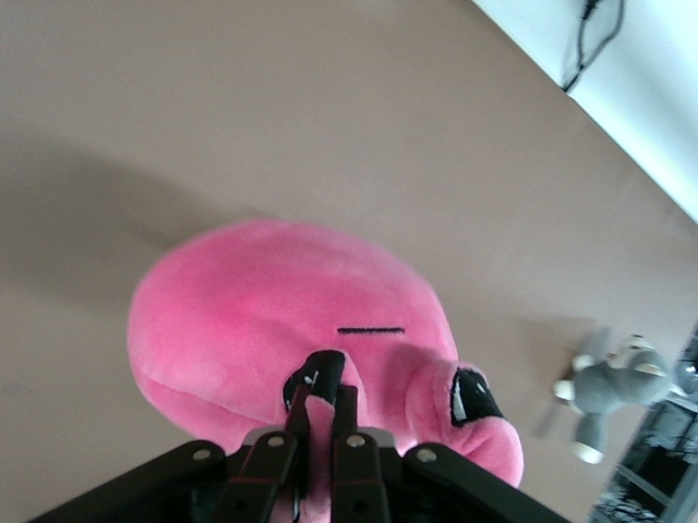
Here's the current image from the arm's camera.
(1) what is distance of the point at (274, 111) to the camera
(Unit: centimeters)
Solution: 49.8 cm
(2) Guess how far the point at (104, 196) is from the lens. (Unit: centimeters)
Solution: 44.6 cm
(3) Straight-line distance, the point at (490, 223) to the toy at (273, 316)? (Unit: centimeters)
Solution: 54.7 cm
(4) Looking at this photo, what's the depth of the toy at (273, 316)? (Unit: centimeters)
Solution: 22.7 cm
